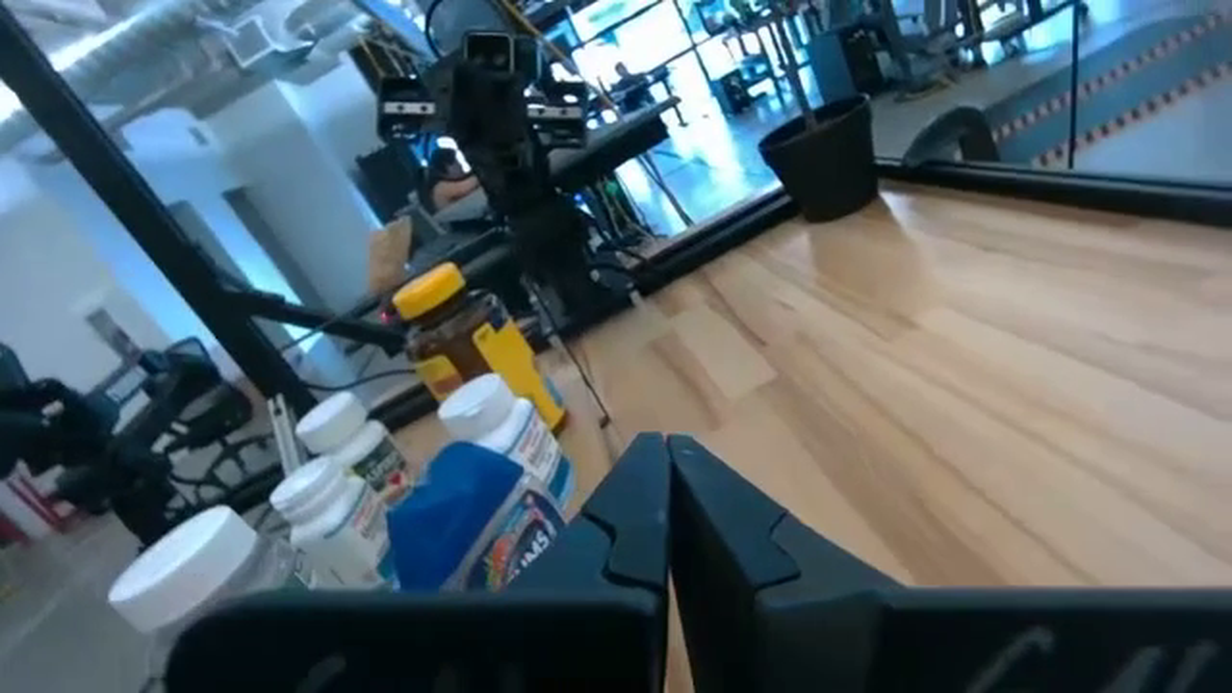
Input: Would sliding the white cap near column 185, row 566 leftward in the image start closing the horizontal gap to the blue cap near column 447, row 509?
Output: No
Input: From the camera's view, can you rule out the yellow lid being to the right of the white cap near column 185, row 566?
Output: No
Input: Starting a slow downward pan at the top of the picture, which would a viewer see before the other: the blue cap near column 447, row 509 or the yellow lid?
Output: The yellow lid
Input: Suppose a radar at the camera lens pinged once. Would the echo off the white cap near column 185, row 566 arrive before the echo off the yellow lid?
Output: Yes
